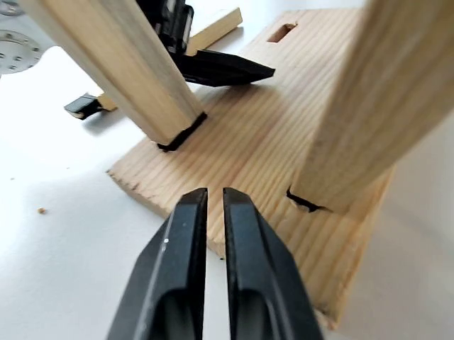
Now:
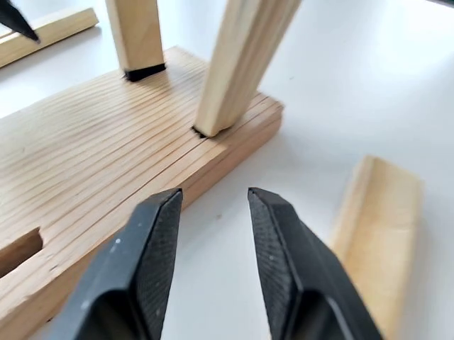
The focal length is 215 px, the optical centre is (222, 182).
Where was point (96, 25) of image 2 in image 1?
[240, 25]
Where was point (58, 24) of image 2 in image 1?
[207, 28]
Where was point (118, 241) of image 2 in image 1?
on the gripper
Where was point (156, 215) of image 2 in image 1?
on the gripper
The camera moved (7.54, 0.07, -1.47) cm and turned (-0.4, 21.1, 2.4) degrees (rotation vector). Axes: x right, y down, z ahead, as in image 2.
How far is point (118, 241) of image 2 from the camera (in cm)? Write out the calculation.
Same point in image 1: it moves with the camera, so can't triangulate
Depth ≈ 6.2 cm
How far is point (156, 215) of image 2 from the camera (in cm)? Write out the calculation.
Same point in image 1: it moves with the camera, so can't triangulate
Depth ≈ 7.0 cm
